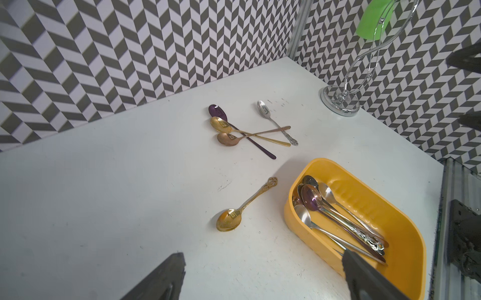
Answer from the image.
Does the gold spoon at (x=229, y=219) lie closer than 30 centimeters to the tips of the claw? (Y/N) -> Y.
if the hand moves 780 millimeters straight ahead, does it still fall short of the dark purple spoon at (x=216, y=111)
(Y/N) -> N.
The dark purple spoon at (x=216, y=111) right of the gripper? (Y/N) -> N.
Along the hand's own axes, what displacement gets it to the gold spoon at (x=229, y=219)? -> Left 3.9 centimeters, down 14.2 centimeters, forward 16.2 centimeters.
